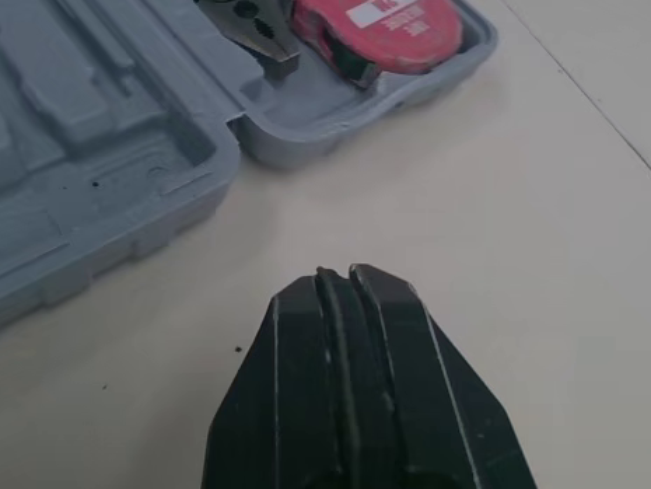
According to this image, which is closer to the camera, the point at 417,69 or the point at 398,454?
the point at 398,454

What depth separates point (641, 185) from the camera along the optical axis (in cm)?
22.7

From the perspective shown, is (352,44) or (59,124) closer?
(59,124)

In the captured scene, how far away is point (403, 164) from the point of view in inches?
7.67

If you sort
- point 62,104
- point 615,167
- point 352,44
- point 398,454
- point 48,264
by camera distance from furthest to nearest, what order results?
1. point 615,167
2. point 352,44
3. point 62,104
4. point 48,264
5. point 398,454

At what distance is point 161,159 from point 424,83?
9.3 cm

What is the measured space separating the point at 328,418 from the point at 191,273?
3.95 inches

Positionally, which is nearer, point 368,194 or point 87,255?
point 87,255

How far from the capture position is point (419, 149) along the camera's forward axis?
0.659 feet

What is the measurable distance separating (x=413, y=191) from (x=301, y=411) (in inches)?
5.37

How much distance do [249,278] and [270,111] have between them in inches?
2.35

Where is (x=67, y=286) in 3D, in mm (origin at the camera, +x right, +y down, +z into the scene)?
(-65, 10, 137)

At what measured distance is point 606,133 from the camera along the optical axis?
0.239 meters

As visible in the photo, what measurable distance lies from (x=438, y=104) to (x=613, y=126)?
3.51 inches

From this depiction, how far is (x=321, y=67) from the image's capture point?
0.200 m

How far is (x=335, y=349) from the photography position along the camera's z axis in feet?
0.227

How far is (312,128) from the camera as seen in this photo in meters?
0.169

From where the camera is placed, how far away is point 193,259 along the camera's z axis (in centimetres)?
15.6

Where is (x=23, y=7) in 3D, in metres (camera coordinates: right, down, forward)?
(-0.097, -0.076, 0.169)

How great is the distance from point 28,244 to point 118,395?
0.043 metres

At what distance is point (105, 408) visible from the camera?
0.434 ft

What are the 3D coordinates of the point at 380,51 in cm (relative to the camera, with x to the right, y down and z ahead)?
(1.9, -6.7, 18.9)

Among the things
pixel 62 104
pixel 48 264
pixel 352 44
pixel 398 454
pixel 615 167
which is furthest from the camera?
pixel 615 167
